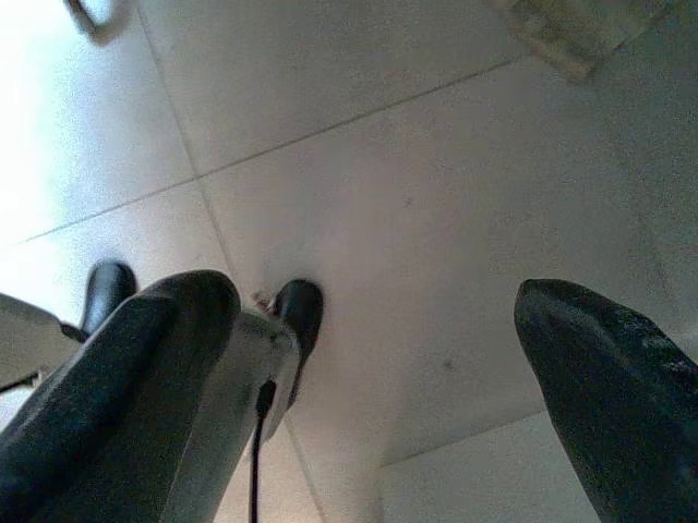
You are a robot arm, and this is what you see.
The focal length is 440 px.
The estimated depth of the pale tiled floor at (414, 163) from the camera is 61.4 centimeters.
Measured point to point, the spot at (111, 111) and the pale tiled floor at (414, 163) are 42.5 centimeters apart.
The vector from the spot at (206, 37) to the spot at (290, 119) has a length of 15.6 centimeters.
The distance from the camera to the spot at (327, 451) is 65.0 centimeters.
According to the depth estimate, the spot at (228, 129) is 60.6 centimeters from the camera.
